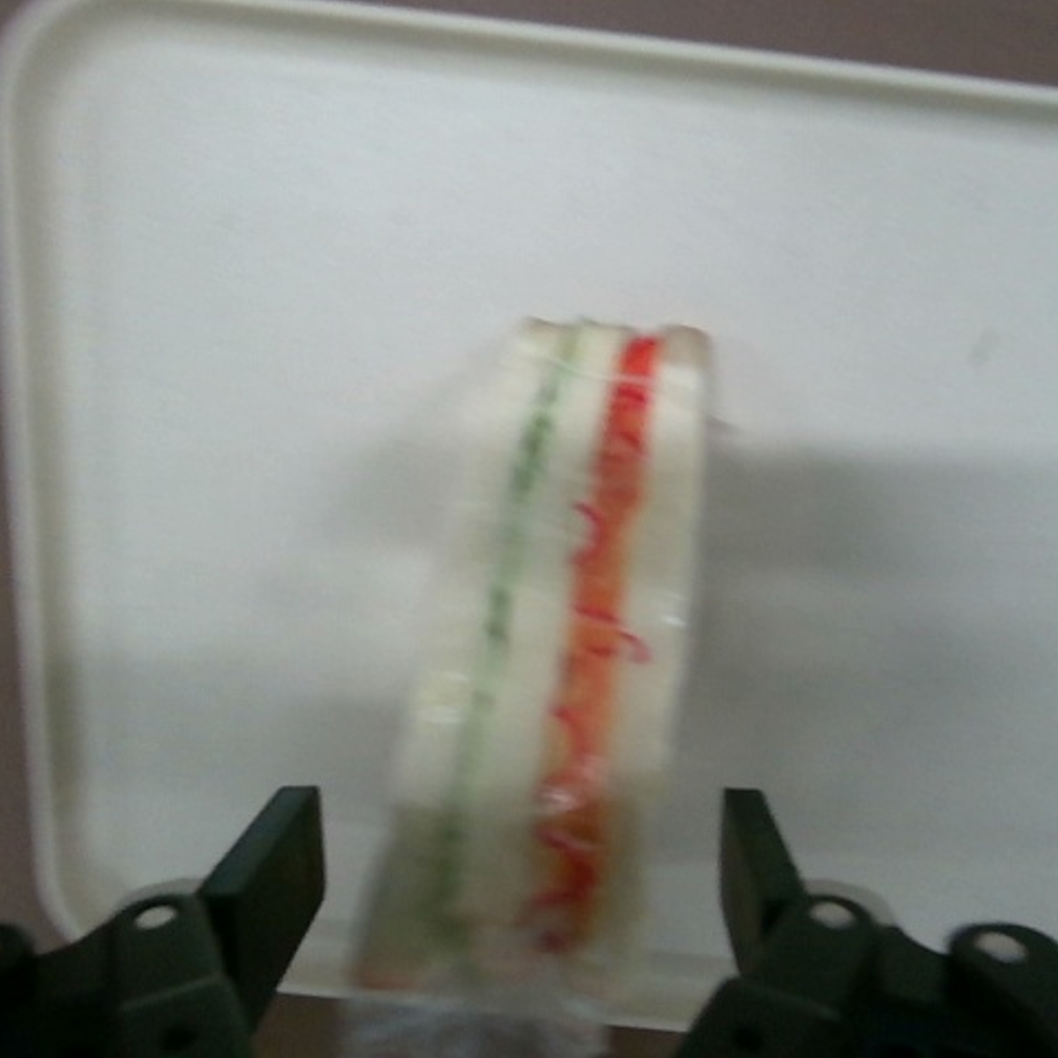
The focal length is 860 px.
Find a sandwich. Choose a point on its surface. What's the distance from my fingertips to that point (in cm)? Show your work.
Where the fingertips would meet: at (526, 815), depth ≈ 16.3 cm
Sandwich: at (552, 707), depth ≈ 15.8 cm
Forward = object depth − fingertip depth = 15.8 − 16.3 = -0.5 cm
Right of the fingertips ≈ 0.5 cm
Down from the fingertips ≈ -2.2 cm
Total distance = √(forward² + right² + down²) = √((-0.5)² + 0.5² + (-2.2)²) = 2.3 cm
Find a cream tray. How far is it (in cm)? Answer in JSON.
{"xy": [983, 441], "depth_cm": 22.2}
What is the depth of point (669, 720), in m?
0.157
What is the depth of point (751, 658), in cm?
23.8
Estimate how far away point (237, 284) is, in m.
0.213
